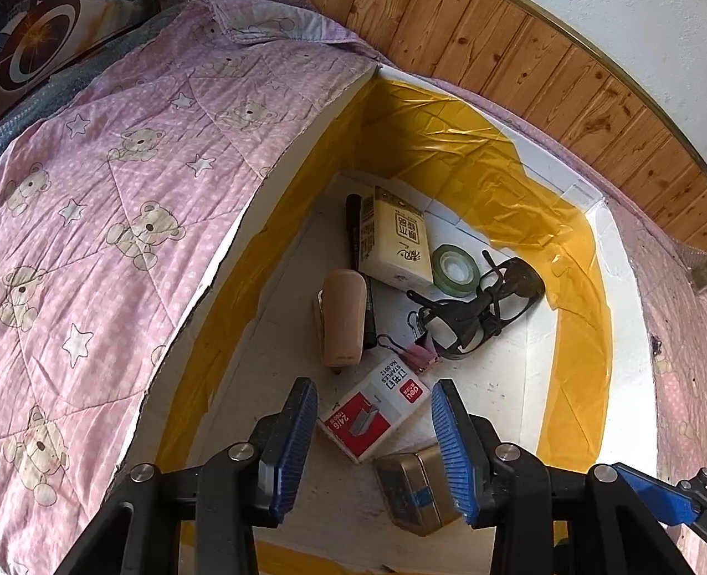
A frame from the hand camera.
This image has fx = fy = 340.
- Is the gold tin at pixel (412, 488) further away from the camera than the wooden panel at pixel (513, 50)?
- nope
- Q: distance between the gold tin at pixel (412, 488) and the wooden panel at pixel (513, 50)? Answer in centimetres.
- Around 62.7 centimetres, point to point.
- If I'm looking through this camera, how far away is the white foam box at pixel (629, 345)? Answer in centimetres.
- About 16.1 centimetres from the camera.
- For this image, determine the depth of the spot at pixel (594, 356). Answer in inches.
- Around 7.5 inches.
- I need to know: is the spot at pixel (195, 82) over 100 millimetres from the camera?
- yep
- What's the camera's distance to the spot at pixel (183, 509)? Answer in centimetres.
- Depth: 6.3 centimetres.
